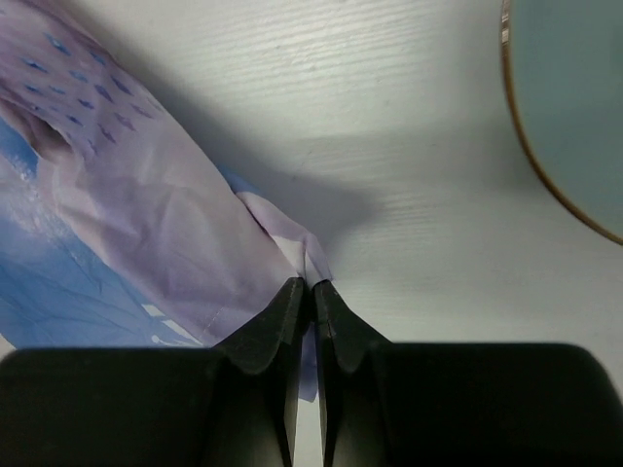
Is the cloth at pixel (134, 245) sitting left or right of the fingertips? left
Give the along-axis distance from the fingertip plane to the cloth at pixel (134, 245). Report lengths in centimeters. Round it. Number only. 5
